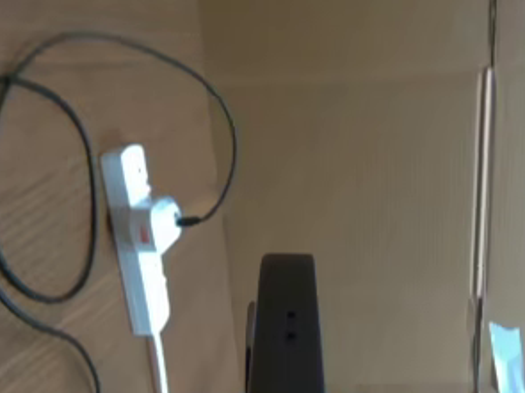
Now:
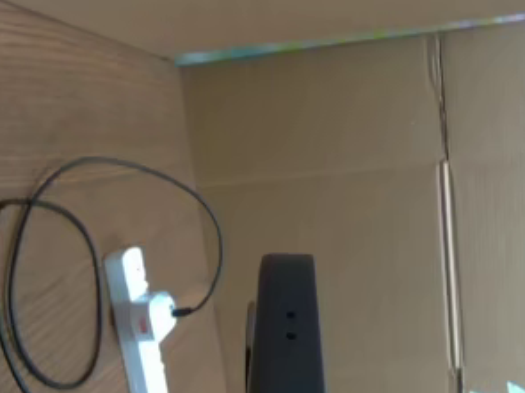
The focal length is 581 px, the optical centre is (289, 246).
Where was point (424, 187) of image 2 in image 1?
[462, 97]
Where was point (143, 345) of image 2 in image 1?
[143, 257]
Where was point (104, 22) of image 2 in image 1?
out of view
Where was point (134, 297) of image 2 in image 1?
[134, 202]
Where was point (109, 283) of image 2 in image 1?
[105, 184]
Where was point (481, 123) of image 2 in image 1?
out of view
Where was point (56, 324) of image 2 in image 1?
[41, 228]
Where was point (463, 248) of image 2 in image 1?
[499, 167]
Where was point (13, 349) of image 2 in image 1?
out of view
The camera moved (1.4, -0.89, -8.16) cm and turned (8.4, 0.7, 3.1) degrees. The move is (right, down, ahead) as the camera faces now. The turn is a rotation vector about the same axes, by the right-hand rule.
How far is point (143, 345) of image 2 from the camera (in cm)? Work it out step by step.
Same point in image 1: (143, 257)
Lens distortion: small
Without the rotation = (143, 257) rotated by (-8.4, -0.7, -3.1) degrees = (136, 351)
Parallax in x = 136 - 143 = -7 px, too small to triangulate
Depth ≈ 68.4 cm
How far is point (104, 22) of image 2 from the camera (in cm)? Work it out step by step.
Same point in image 1: out of view, so can't triangulate
Depth ≈ 64.2 cm
